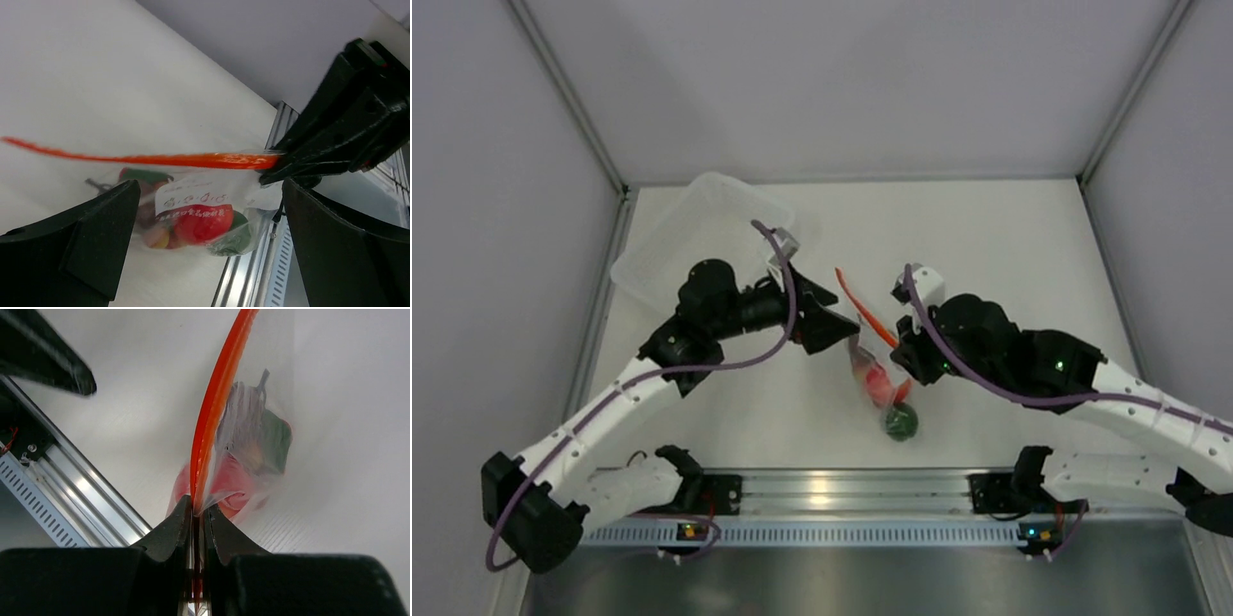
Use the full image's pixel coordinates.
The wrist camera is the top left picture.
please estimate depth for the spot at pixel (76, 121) 43.8cm
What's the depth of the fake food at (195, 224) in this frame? 28.2cm
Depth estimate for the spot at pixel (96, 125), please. 45.2cm
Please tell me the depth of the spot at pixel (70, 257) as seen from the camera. 7.9cm
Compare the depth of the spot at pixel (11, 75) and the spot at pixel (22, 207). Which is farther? the spot at pixel (11, 75)
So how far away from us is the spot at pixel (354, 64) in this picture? 16.6cm
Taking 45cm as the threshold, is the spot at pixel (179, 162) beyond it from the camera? no
